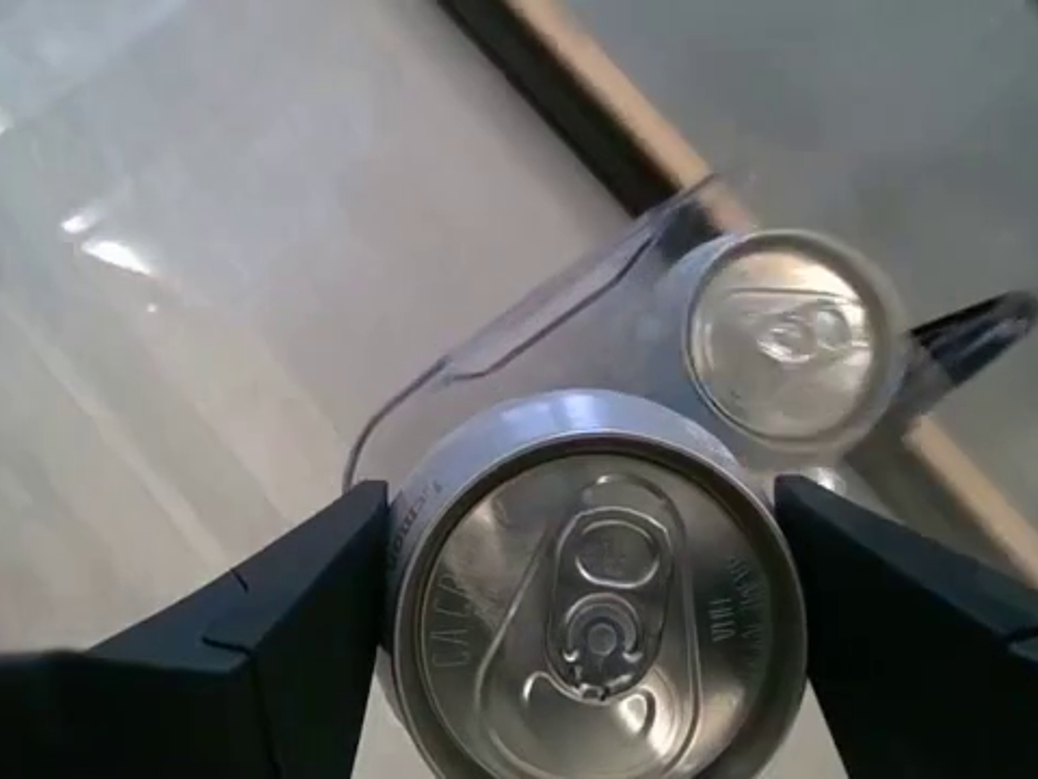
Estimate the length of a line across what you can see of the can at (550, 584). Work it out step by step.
Actual span ~ 5.2 cm
Edges: (390, 584), (796, 584)
Span in pixels = 796 - 390 = 406 px
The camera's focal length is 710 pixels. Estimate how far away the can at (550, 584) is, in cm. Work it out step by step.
Distance from the camera = focal length * actual span / span in pixels = 710 * 5.2 / 406 = 9.1 cm
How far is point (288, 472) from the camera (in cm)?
28.4
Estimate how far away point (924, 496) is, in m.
0.294
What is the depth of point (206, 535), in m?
0.278
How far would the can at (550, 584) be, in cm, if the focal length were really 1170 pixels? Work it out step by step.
Distance from the camera = focal length * actual span / span in pixels = 1170 * 5.2 / 406 = 15.0 cm
